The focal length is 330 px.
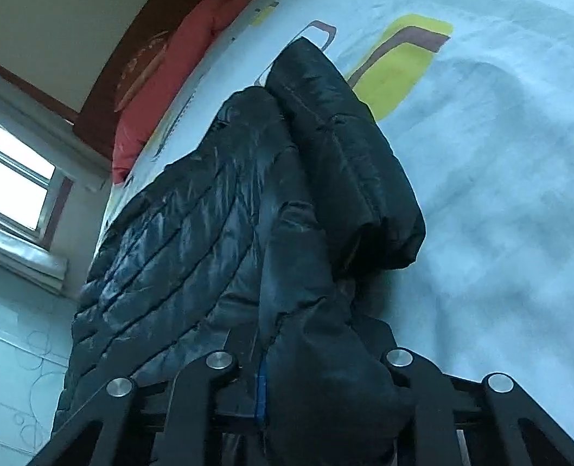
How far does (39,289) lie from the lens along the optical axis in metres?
2.131

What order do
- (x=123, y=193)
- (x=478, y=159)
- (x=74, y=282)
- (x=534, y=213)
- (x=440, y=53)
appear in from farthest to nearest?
1. (x=74, y=282)
2. (x=123, y=193)
3. (x=440, y=53)
4. (x=478, y=159)
5. (x=534, y=213)

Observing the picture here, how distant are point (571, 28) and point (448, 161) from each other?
96 mm

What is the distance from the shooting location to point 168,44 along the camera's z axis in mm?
1078

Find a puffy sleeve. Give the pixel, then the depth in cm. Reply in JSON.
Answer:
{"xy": [349, 154], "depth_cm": 13.2}

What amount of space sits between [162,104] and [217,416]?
1217 millimetres

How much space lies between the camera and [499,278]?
3.64 inches

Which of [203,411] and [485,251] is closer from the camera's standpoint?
[203,411]

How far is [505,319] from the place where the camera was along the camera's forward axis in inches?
3.37

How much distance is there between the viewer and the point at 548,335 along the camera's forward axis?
72mm

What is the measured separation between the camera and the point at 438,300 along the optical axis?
0.107 meters

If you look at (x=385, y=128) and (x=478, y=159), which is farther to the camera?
(x=385, y=128)

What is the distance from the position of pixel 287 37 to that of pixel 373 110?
11.08 inches

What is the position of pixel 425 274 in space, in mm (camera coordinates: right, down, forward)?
(51, 16, 116)

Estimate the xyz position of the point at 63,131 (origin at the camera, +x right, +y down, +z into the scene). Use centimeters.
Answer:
(-125.1, -53.3, 149.6)

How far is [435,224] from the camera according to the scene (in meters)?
0.121

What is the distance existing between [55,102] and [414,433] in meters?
2.067

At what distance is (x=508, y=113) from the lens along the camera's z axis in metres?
0.108

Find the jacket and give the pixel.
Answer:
[218,230]
